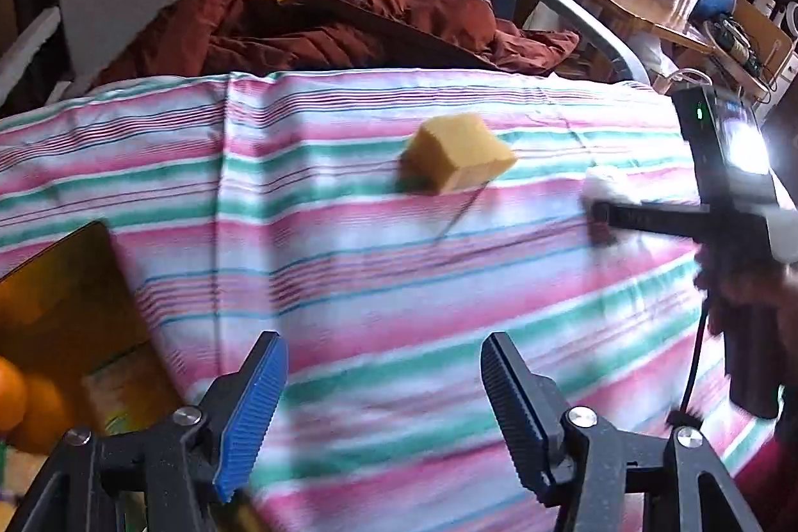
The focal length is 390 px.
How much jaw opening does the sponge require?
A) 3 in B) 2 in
A
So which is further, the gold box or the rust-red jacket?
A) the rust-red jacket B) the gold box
A
